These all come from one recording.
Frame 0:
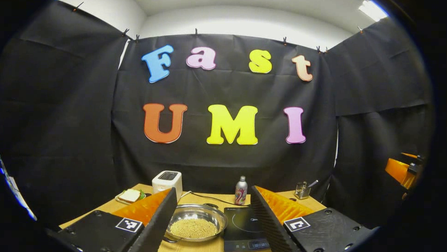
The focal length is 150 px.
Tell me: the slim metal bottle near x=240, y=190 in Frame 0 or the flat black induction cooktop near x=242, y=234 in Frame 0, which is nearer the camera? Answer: The flat black induction cooktop
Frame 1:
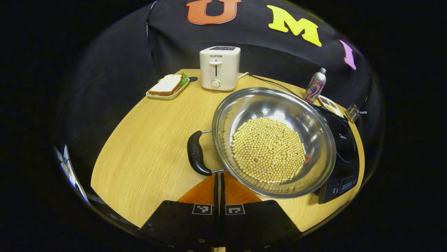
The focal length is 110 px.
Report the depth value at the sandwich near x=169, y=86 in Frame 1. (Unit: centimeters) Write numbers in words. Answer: Thirty-one centimetres
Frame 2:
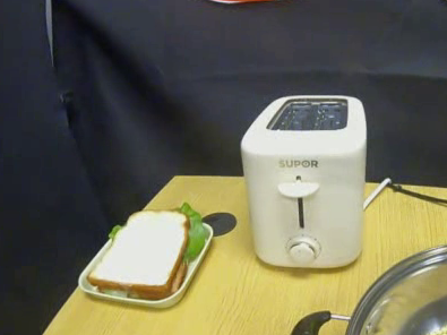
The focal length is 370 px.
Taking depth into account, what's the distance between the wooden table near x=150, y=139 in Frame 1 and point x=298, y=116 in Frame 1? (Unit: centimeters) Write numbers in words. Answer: Thirty-eight centimetres
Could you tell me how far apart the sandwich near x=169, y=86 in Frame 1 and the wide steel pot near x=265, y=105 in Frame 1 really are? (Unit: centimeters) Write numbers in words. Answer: Thirty centimetres
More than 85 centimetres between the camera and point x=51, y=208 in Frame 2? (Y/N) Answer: N
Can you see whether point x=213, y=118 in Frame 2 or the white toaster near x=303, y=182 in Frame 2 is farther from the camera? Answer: Point x=213, y=118 in Frame 2
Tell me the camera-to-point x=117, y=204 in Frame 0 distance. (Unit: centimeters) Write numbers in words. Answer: Forty-seven centimetres
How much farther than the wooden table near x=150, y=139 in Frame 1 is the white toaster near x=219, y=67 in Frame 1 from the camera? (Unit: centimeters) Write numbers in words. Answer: Six centimetres
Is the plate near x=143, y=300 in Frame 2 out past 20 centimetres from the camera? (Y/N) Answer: Y
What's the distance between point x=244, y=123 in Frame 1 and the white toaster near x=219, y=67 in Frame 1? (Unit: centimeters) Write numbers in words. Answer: Nineteen centimetres
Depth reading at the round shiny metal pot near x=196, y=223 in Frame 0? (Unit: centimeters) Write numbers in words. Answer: Forty-eight centimetres
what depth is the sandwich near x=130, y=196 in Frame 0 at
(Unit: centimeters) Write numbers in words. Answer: Fifty-five centimetres
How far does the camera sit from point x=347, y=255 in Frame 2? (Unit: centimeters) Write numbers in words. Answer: Thirty-four centimetres
